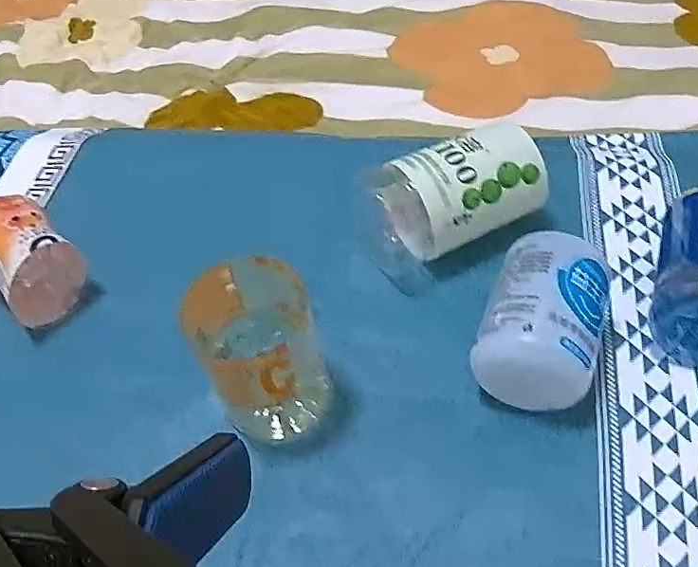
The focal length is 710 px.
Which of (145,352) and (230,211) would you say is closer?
(145,352)

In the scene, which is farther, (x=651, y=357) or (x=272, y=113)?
(x=272, y=113)

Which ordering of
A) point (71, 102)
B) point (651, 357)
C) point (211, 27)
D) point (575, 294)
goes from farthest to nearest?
point (211, 27) → point (71, 102) → point (651, 357) → point (575, 294)

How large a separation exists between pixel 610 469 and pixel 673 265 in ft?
0.369

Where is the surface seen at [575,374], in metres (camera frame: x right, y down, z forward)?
(0.105, 0.043, 0.317)

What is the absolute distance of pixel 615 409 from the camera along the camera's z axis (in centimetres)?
34.9

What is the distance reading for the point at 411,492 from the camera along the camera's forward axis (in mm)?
335

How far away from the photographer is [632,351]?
0.370m

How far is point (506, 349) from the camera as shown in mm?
322

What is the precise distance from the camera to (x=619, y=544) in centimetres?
30.1

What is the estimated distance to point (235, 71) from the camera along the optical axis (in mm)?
931

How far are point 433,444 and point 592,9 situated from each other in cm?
83.1

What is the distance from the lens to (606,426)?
0.343 meters

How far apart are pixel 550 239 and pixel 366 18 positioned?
723 mm

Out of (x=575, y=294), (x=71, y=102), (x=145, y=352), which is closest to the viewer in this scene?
(x=575, y=294)

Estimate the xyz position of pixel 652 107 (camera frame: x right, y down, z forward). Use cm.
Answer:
(36.1, -21.5, 77.9)

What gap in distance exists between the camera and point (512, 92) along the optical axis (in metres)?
0.837

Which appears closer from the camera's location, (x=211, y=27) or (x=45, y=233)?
(x=45, y=233)

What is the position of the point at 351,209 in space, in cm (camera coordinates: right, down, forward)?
(0.1, -4.9, 46.6)

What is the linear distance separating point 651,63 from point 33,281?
0.791 metres

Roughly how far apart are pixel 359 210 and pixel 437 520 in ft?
0.704

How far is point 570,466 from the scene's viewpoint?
33.3 cm

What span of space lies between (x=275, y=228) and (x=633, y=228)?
9.18 inches
